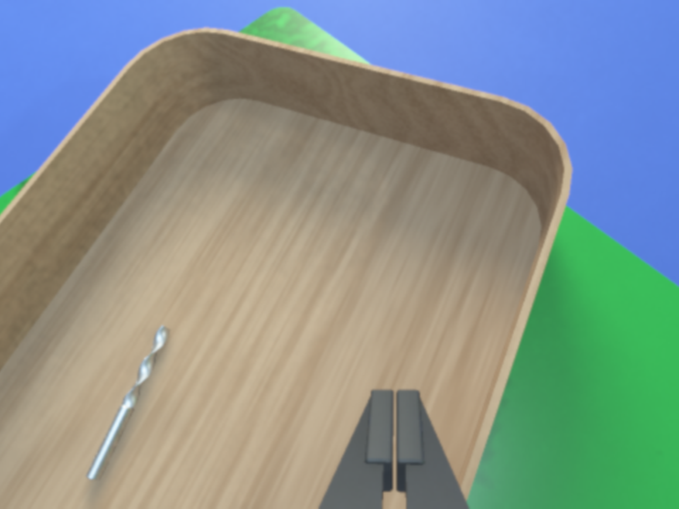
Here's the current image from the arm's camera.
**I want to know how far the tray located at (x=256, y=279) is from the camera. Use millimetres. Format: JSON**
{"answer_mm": 220}

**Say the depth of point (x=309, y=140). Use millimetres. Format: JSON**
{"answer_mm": 248}

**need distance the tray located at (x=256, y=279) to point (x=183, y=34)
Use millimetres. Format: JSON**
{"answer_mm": 122}

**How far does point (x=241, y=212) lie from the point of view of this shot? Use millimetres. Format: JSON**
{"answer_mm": 237}

